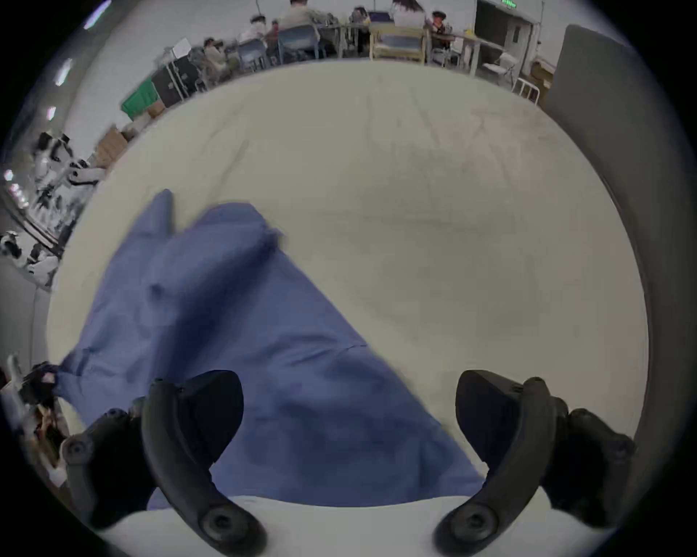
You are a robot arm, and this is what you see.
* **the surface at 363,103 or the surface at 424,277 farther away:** The surface at 363,103.
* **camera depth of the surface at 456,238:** 15.8 cm.
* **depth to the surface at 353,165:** 20.0 cm.
